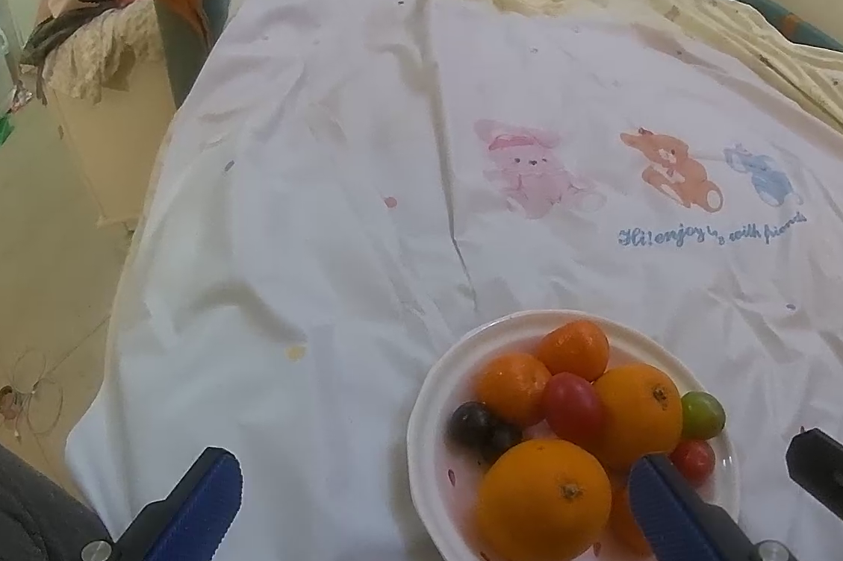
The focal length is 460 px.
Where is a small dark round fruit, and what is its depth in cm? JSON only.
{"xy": [470, 424], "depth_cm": 23.8}
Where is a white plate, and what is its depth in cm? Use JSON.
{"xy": [445, 478], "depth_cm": 22.8}
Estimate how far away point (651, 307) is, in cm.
32.4
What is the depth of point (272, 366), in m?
0.241
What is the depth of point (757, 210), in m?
0.417
